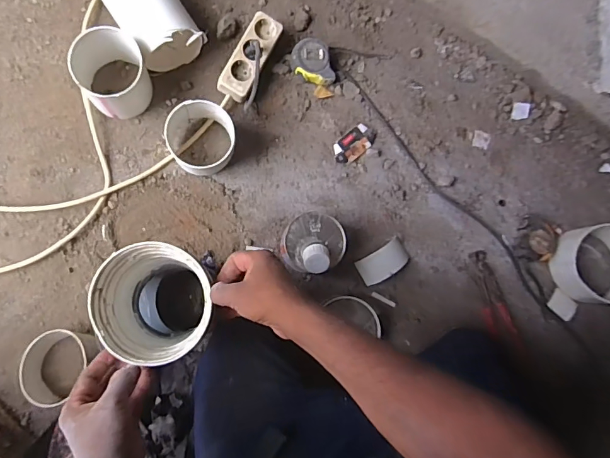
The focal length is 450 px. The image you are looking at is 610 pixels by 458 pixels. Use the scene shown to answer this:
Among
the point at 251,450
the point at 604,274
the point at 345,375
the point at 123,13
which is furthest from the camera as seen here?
the point at 604,274

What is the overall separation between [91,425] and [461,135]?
813 mm

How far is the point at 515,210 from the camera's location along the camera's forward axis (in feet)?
3.001

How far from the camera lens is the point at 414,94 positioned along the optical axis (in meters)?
0.907

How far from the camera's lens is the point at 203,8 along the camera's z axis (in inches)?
33.89

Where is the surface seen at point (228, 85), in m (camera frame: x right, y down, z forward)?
(-0.137, -0.256, 0.792)

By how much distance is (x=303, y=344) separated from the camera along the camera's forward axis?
0.443 meters

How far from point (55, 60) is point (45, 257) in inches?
14.39

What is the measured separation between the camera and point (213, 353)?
66.9cm

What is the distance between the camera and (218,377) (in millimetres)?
622

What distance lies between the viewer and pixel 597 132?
3.069 feet

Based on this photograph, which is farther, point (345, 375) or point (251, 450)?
point (251, 450)

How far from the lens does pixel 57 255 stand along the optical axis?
762 mm

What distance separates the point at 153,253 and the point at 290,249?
0.270 m

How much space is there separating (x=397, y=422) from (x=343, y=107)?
630 millimetres

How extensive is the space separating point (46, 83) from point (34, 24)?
0.117 meters

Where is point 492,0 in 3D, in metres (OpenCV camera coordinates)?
(0.359, -0.438, 0.886)

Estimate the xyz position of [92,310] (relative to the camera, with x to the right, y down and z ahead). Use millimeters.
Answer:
(-235, 89, 479)

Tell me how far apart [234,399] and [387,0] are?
31.38 inches

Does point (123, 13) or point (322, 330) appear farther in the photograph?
point (123, 13)

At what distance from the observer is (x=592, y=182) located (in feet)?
3.112

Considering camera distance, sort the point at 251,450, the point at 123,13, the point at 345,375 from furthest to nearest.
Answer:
the point at 123,13
the point at 251,450
the point at 345,375

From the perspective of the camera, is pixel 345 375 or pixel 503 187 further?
pixel 503 187
